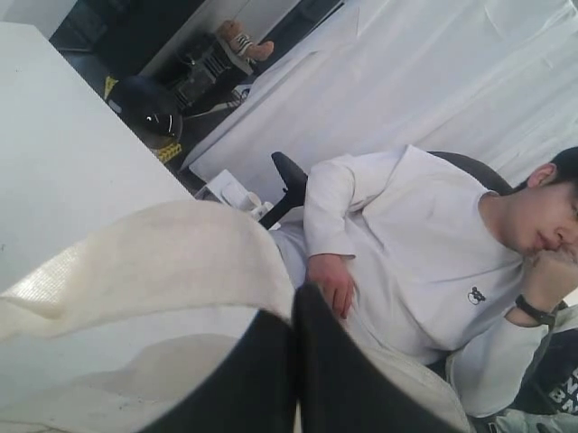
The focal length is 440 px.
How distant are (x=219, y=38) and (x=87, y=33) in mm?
617

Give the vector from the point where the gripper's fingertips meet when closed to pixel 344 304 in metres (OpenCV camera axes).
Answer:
(0.099, 0.160, 0.671)

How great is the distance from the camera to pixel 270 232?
988 millimetres

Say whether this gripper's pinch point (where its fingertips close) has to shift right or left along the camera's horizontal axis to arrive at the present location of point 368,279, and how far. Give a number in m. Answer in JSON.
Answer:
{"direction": "right", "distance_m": 0.154}

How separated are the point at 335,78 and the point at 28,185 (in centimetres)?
149.3

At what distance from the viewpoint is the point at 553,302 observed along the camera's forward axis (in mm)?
721

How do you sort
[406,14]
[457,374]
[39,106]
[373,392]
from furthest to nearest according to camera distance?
[406,14] → [457,374] → [39,106] → [373,392]

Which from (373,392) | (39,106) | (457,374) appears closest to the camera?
(373,392)

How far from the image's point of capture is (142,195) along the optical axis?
0.500m

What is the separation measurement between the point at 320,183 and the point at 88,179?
0.549 meters

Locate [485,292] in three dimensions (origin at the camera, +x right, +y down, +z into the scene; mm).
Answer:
(384, 187, 869)

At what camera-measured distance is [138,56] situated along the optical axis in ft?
6.966

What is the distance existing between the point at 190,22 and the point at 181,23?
0.163 feet

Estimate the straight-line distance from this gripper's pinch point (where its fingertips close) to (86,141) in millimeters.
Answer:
439

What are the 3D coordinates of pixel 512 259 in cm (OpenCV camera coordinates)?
(43.9, 12.3, 87.6)

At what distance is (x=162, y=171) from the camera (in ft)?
1.847

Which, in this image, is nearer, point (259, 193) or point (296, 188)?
point (296, 188)

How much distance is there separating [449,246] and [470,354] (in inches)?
7.97

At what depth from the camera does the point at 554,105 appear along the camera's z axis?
1.698m

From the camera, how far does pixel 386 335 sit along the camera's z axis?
0.859 metres

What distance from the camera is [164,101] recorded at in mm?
1480

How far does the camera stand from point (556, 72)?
1.645 metres

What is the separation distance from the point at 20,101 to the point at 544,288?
770 mm

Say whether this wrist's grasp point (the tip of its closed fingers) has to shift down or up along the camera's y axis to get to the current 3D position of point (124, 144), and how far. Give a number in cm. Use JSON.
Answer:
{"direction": "up", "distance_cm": 9.4}

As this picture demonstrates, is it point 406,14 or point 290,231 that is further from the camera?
point 406,14

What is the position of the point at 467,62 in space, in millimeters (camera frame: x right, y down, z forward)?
(668, -497, 1666)
